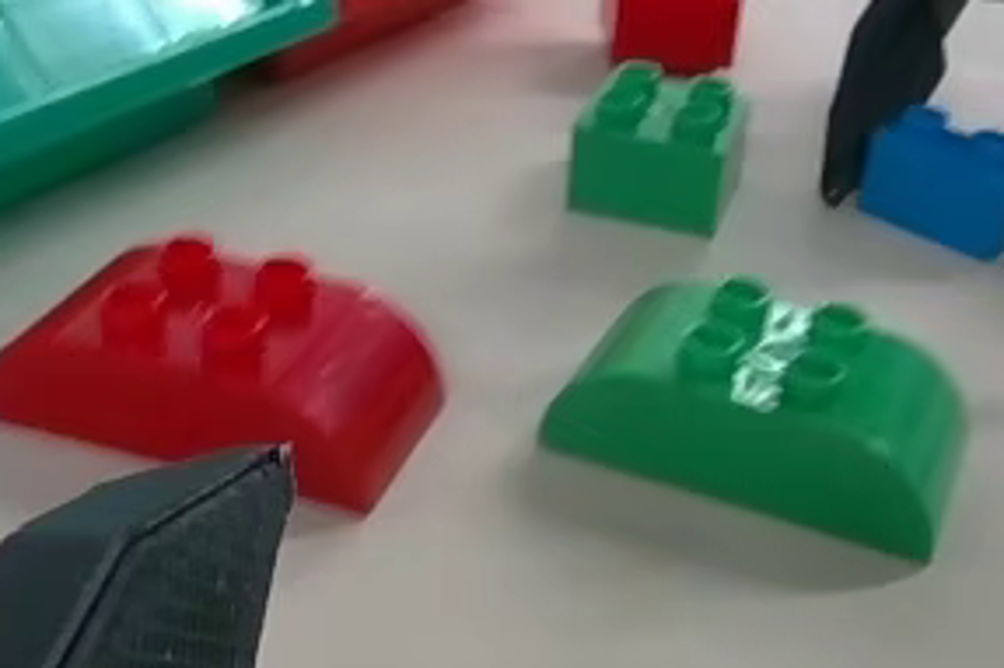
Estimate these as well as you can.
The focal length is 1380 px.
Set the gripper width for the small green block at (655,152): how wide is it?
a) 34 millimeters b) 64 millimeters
a) 34 millimeters
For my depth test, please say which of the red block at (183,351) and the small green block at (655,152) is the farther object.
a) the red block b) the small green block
b) the small green block
